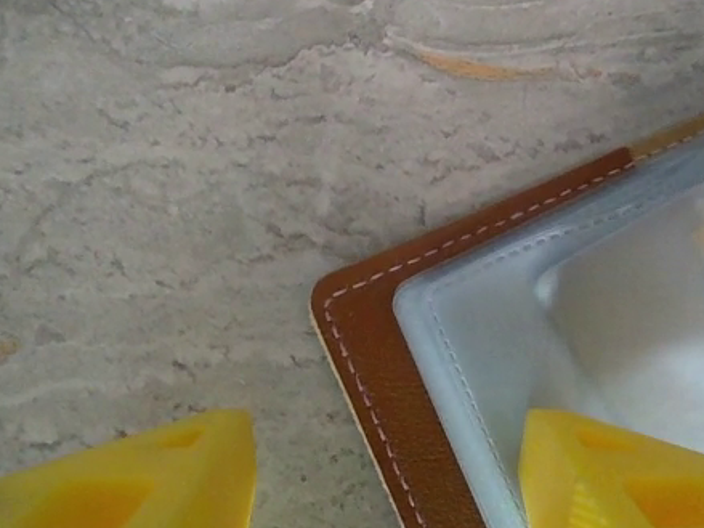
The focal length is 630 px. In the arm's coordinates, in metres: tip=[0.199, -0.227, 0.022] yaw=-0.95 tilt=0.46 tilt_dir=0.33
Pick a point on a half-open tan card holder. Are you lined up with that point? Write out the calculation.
Half-open tan card holder: at (427, 414)
Spot straight below the gripper: (381, 426)
Error right in the image ≈ 0.008 m
Error up in the image ≈ 0.002 m
Image right, in the arm's axes = (cos(yaw), sin(yaw)) = (cos(-0.95), sin(-0.95)) = (0.582, -0.813)
Image up, in the arm's axes = (-sin(yaw), cos(yaw)) = (0.813, 0.582)
Move = error right × image right + error up × image up = 0.008 × (0.582, -0.813) + 0.002 × (0.813, 0.582) = (0.006, -0.005) m
New position = tip + move = (0.199, -0.227) + (0.006, -0.005) = (0.205, -0.232) m
Distance to move = √(0.006² + (-0.005)²) = 0.008 m
Lined up (within 0.02 m)? 0.008 < 0.02, so yes
